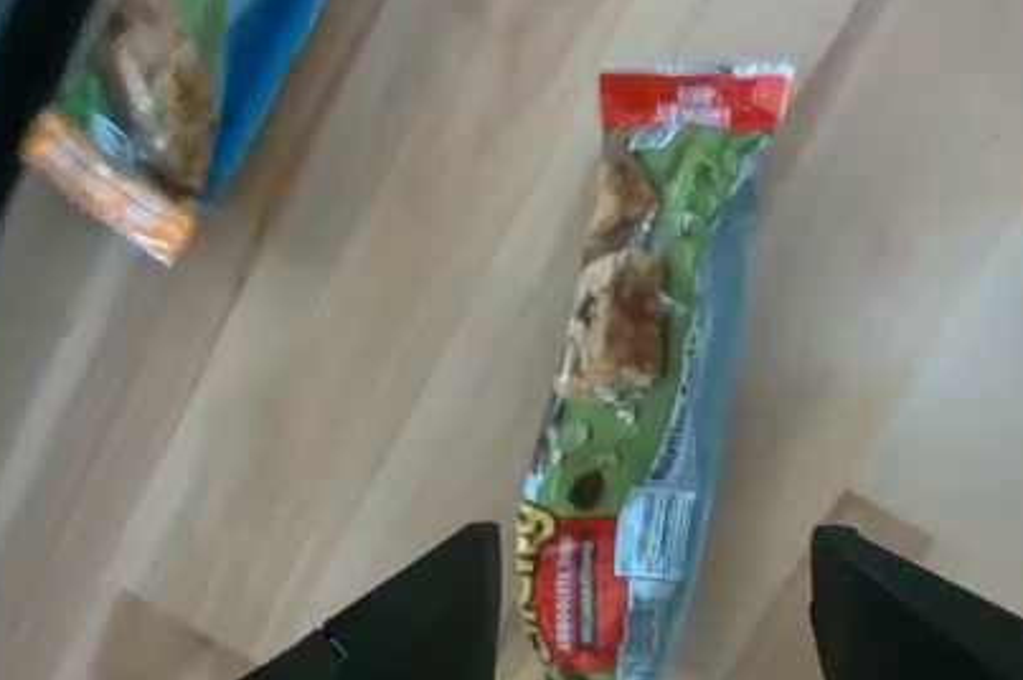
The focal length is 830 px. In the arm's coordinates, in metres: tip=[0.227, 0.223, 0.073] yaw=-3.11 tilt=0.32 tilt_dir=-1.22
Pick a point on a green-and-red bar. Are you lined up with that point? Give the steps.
Green-and-red bar: at (630, 394)
Spot straight below the gripper: (660, 510)
Gap right in the picture ~ -0.005 m
Gap up in the picture ~ 0.021 m
Picture right, in the arm's axes = (cos(yaw), sin(yaw)) = (cos(-3.11), sin(-3.11)) = (-1.000, -0.032)
Picture up, in the arm's axes = (-sin(yaw), cos(yaw)) = (0.032, -1.000)
Move = gap right * picture right + gap up * picture up = -0.005 * (-1.000, -0.032) + 0.021 * (0.032, -1.000) = (0.006, -0.021) m
Target = tip + move = (0.227, 0.223) + (0.006, -0.021) = (0.233, 0.202) m
Length of the move = sqrt(0.006**2 + (-0.021)**2) = 0.022 m
Lined up (within 0.02 m)? 0.022 >= 0.02, so no
